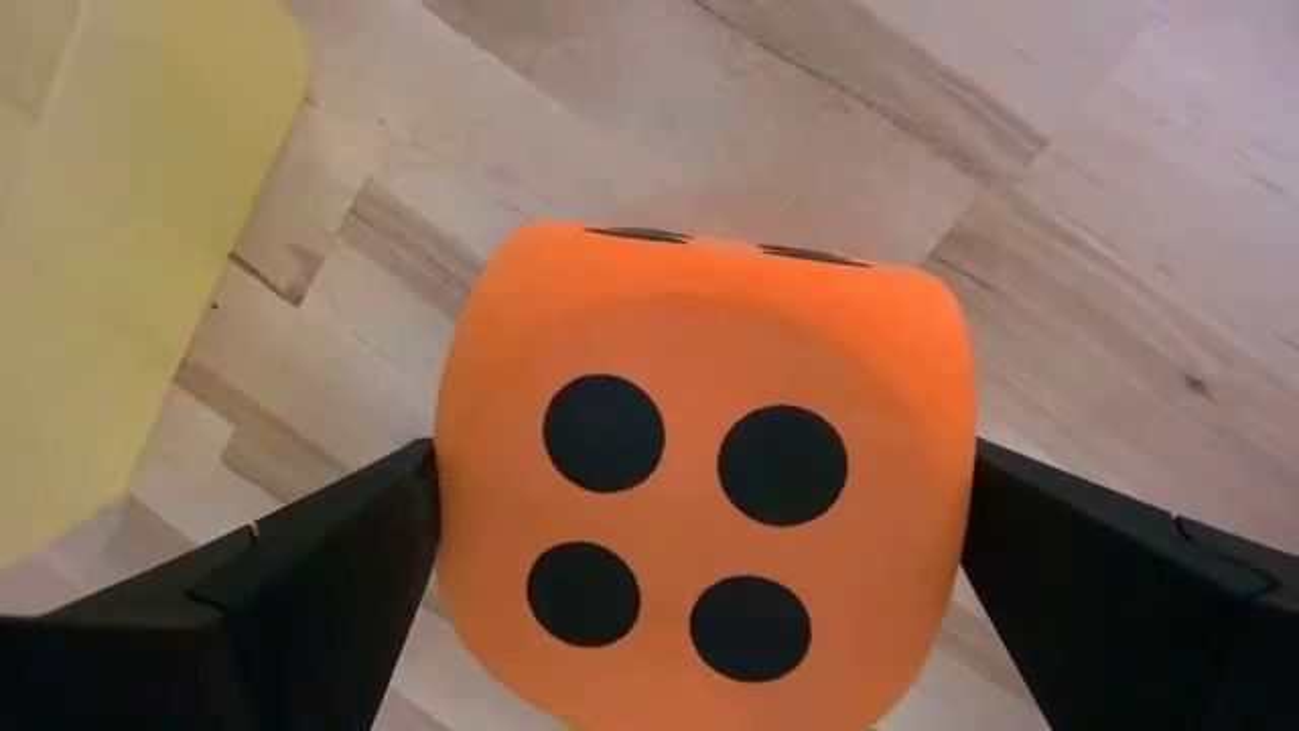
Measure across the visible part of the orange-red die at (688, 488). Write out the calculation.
Real span: about 7.5 cm
Endpoints: (440, 457), (963, 523)
Apparent span = sqrt((963 - 440)^2 + (523 - 457)^2) = 527 px
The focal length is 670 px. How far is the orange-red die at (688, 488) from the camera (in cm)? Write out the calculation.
Distance from the camera = focal length * real span / apparent span = 670 * 7.5 / 527 = 9.5 cm
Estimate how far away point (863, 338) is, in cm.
8.6
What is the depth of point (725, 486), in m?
0.091
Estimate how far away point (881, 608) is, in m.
0.091
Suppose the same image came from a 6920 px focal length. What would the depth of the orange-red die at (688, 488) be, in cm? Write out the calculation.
Distance from the camera = focal length * real span / apparent span = 6920 * 7.5 / 527 = 98.5 cm
